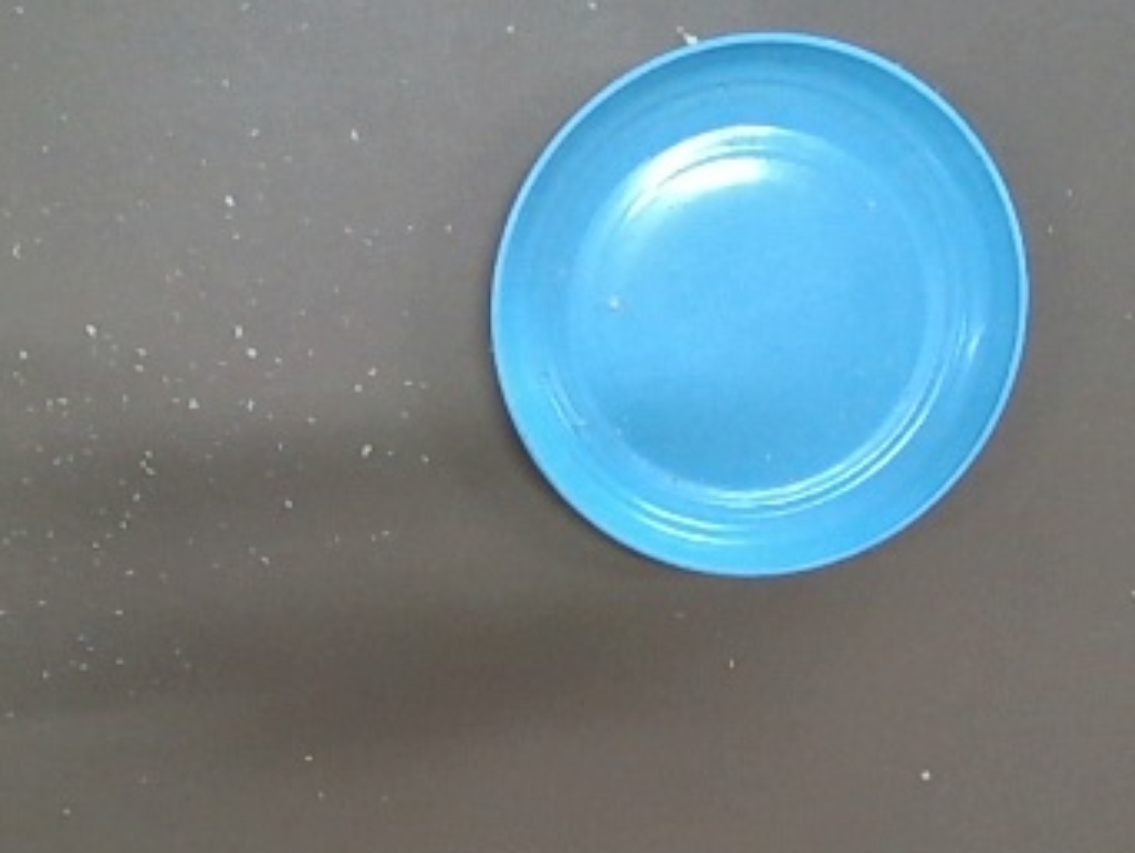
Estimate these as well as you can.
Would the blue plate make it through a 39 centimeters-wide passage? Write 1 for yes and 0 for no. 1
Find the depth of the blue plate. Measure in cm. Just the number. 48.8
